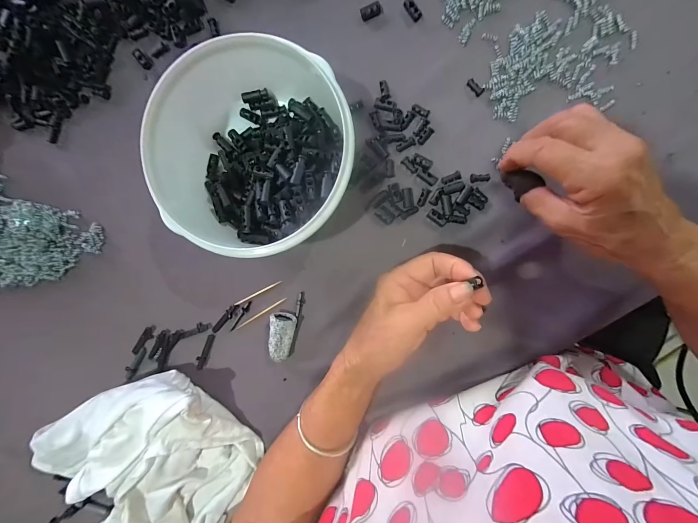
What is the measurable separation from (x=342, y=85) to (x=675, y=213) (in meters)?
0.271

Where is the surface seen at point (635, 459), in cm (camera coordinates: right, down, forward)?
(16.8, 11.6, 18.0)

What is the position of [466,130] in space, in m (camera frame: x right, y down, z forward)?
(0.110, -0.123, 0.287)

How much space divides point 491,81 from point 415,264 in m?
0.185

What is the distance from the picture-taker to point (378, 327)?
0.790ft

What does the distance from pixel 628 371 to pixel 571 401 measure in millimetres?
183

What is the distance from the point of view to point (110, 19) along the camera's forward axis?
0.298 m

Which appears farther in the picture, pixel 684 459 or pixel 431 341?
pixel 431 341

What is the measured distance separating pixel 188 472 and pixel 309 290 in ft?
0.698

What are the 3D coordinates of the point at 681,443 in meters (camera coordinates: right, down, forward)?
(0.218, 0.120, 0.201)

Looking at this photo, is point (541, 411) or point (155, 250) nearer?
point (541, 411)

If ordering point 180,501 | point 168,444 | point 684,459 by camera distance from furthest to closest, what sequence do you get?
point 180,501 > point 168,444 > point 684,459

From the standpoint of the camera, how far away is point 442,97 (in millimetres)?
286

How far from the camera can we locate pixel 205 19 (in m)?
0.301

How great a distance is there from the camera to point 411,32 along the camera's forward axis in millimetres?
284

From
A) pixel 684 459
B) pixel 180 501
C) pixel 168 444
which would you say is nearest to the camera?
pixel 684 459

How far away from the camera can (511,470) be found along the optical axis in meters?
0.183

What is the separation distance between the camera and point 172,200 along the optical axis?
249mm

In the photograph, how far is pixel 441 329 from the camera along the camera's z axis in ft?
0.972

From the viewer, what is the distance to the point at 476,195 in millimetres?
284

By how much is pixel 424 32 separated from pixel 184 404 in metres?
0.399

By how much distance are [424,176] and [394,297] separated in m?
0.121
